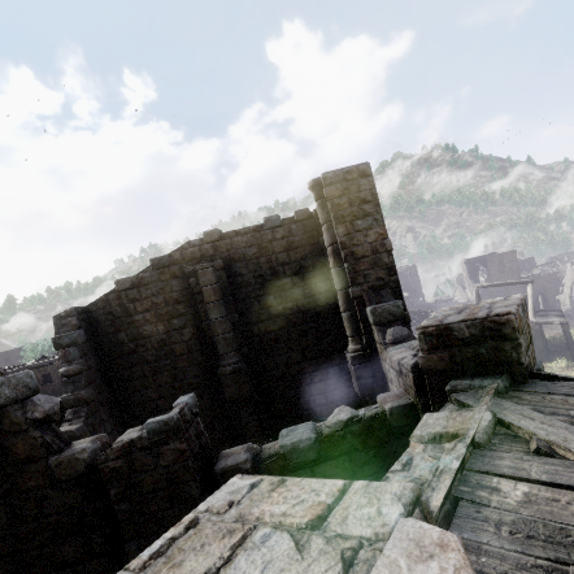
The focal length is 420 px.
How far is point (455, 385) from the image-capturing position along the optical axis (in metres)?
5.14

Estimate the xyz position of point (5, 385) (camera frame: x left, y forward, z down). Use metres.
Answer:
(4.30, 6.73, 1.54)

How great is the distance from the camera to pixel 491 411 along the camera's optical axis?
408 cm

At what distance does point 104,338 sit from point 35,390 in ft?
30.1

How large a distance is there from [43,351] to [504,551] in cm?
6618

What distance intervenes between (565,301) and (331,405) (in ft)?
232

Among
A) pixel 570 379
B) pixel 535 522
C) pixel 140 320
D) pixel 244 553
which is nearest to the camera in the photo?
pixel 244 553

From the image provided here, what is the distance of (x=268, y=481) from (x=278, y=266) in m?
13.7

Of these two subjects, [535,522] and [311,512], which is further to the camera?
[535,522]

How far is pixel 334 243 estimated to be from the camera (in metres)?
11.3

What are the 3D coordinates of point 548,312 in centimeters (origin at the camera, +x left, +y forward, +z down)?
(-2370, 3544, 226)

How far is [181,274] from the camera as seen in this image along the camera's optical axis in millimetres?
16093

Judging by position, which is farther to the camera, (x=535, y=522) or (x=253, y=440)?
(x=253, y=440)

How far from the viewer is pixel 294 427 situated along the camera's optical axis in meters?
7.28

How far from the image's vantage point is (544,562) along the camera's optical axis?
226 centimetres

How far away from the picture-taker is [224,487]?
2.54 meters

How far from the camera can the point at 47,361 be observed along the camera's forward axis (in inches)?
1528

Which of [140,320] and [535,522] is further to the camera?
[140,320]

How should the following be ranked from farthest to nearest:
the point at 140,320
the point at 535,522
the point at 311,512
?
the point at 140,320
the point at 535,522
the point at 311,512

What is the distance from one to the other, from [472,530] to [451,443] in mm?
1176

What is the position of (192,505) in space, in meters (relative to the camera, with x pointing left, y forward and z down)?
(1.46, 6.34, 3.42)

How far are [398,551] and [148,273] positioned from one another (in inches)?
615

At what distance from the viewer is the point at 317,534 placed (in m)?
1.80
